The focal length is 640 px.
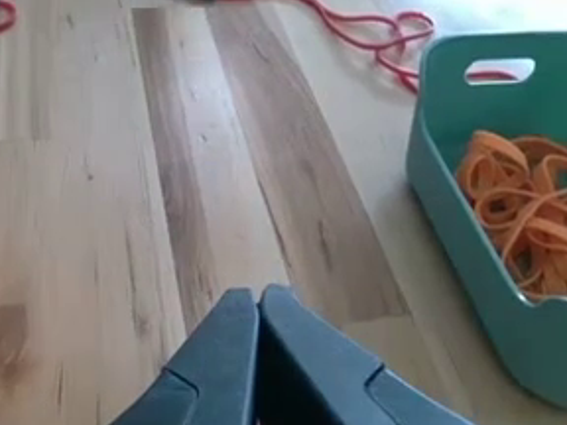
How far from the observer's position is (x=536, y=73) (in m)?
0.30

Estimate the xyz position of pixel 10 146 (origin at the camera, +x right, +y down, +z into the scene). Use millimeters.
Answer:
(-125, -30, 281)

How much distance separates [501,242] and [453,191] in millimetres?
31

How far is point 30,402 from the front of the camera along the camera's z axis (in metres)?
0.20

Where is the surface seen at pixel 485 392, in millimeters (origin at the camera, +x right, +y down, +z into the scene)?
(70, 64, 237)

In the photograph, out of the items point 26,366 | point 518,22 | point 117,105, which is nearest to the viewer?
point 26,366

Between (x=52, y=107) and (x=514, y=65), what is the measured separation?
0.24 m

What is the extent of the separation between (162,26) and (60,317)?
0.20 metres

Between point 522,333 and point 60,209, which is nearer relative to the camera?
point 522,333

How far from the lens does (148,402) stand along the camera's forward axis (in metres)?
0.07

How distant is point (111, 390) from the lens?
0.696ft

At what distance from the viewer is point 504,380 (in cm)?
24.2

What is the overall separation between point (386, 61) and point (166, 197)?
162 mm

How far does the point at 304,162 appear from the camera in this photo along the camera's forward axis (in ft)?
1.00

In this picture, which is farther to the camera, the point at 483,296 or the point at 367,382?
the point at 483,296

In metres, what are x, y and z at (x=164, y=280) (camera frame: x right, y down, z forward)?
(-0.047, 0.026, 0.247)

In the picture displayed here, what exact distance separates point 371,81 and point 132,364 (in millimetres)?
209

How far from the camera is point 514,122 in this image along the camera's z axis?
12.34 inches

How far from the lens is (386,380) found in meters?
0.07

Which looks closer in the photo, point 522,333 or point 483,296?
point 522,333

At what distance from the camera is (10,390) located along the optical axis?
0.674 feet

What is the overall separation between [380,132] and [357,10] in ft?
0.38

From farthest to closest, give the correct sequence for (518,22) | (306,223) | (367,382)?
(518,22), (306,223), (367,382)
